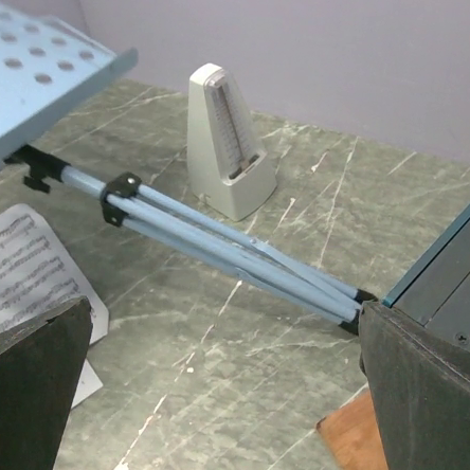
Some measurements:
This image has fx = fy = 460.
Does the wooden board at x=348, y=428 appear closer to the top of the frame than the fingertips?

No.

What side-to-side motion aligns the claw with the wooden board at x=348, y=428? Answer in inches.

Right 4.5 in.

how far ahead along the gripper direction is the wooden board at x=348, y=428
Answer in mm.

80 mm.

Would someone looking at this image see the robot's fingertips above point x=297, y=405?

Yes.

